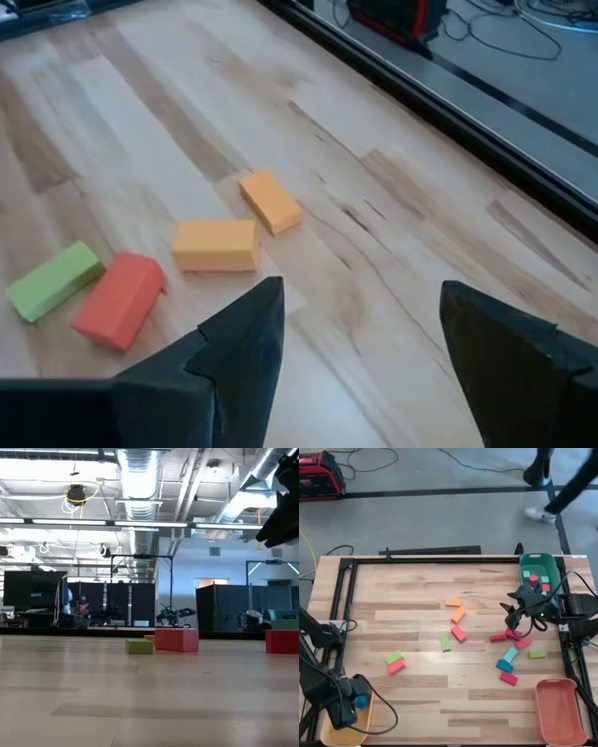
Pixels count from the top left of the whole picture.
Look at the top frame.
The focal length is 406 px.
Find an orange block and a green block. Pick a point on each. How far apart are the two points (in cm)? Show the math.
Orange block: at (215, 244), depth ≈ 29.9 cm
Green block: at (54, 279), depth ≈ 29.5 cm
Difference across the image ≈ 12.0 cm
Depth difference = 29.9 − 29.5 = 0.4 cm
Total distance = √(difference across the image² + depth difference²) = √(12.0² + 0.4²) = 12.0 cm
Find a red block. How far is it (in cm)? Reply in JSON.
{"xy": [122, 298], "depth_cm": 27.1}
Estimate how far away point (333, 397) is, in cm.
26.5
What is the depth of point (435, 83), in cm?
204.4
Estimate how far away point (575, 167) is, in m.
1.69
